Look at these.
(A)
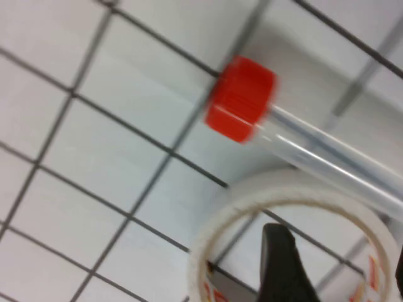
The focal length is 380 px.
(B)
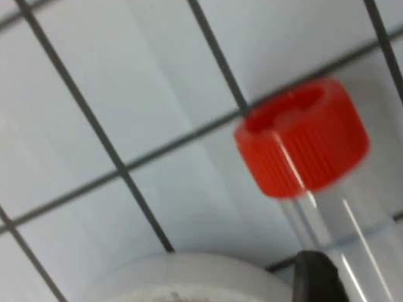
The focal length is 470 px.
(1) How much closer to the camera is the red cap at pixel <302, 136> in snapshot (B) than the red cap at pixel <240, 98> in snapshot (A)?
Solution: 2.7cm
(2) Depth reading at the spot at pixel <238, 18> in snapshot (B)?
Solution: about 12.6cm
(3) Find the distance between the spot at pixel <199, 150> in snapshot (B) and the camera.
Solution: about 13.6cm
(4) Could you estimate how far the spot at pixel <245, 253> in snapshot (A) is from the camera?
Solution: about 18.7cm
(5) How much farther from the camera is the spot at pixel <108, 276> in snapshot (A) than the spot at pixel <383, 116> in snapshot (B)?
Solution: 6.3cm
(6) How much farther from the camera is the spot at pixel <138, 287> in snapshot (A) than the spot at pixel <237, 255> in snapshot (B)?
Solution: 5.2cm
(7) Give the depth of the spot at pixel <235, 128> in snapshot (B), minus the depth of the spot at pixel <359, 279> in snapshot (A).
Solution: -5.4cm
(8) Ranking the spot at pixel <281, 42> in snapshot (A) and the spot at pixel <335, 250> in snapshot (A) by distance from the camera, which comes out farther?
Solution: the spot at pixel <335, 250> in snapshot (A)
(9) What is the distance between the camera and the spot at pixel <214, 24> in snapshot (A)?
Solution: about 15.3cm
